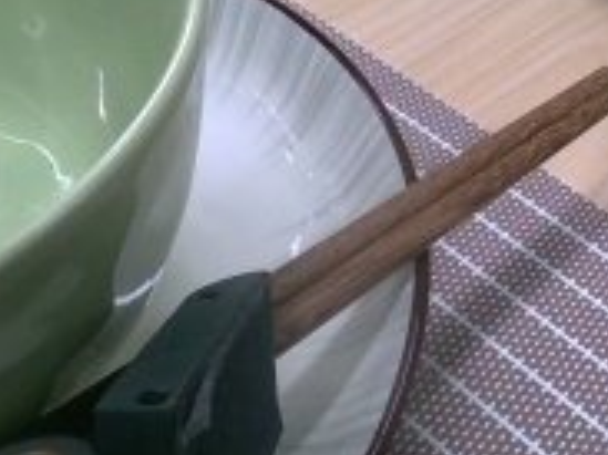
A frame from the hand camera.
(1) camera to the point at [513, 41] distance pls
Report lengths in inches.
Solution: The point at [513, 41] sits about 8.4 in away.
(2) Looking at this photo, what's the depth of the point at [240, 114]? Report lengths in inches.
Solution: About 6.6 in from the camera.
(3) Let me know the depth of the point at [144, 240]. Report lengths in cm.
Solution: The point at [144, 240] sits about 9.6 cm away.
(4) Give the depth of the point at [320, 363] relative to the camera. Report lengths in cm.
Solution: The camera is 12.9 cm from the point at [320, 363].
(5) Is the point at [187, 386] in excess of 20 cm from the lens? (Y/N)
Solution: N
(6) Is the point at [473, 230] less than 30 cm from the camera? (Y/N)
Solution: Y
